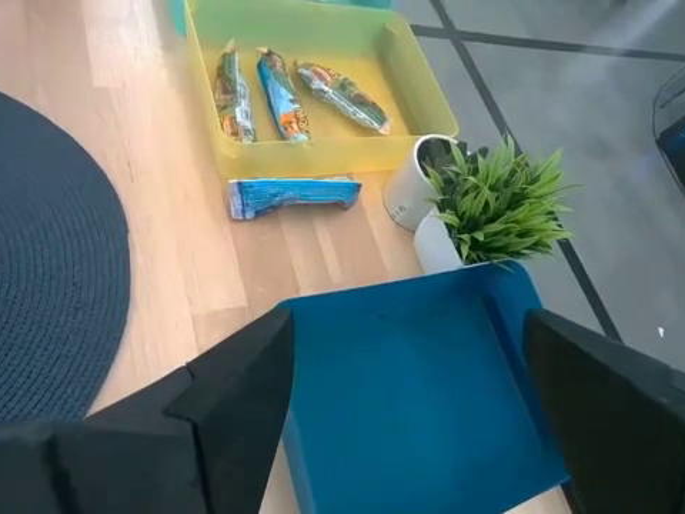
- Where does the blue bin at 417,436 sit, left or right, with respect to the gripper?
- Right
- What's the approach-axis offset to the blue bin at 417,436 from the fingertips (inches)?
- Around 8.7 in
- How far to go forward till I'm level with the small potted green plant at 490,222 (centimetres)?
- Around 27.9 cm
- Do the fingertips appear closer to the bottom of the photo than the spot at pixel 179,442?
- No
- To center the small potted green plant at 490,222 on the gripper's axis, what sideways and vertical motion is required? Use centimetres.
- Right 10.2 cm; down 5.6 cm
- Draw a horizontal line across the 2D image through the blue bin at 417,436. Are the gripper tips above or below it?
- Above
